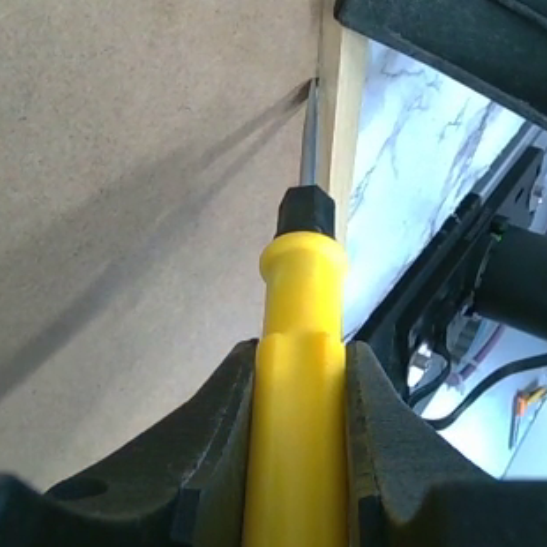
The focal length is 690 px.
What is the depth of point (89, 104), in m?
0.129
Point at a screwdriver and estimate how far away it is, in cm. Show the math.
Position in the image: (307, 367)
Edge pixels: (254, 382), (343, 382)
Apparent size = 343 - 254 = 89 px
Actual size: about 1.5 cm
Depth = focal length * actual size / apparent size = 690 * 1.5 / 89 = 11.6 cm
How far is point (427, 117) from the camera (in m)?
0.318
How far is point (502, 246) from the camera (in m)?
0.422
